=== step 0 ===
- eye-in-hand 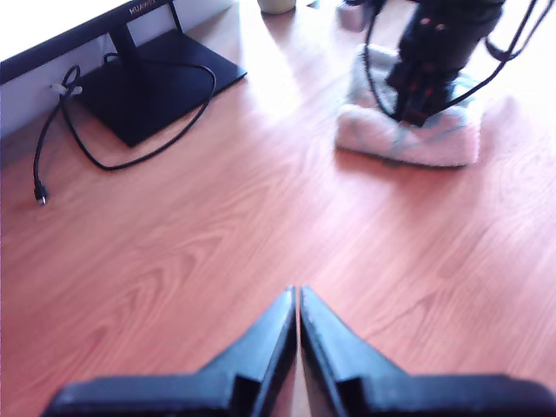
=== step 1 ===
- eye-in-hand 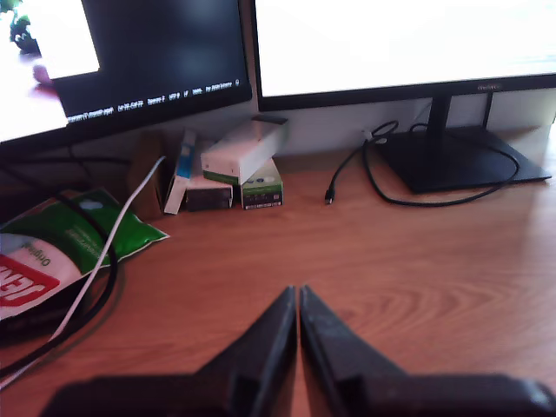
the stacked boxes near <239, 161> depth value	44.8 cm.
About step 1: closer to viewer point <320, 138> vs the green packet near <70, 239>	The green packet near <70, 239>.
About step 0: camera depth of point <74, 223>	39.2 cm.
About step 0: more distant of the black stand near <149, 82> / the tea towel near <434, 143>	The black stand.
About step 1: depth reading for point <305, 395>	26.5 cm.
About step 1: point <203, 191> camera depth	46.2 cm.
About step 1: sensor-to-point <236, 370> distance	8.1 cm.
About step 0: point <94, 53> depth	53.4 cm.
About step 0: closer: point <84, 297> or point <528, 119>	Point <84, 297>.
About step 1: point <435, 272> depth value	36.3 cm.
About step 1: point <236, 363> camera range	8.4 cm.
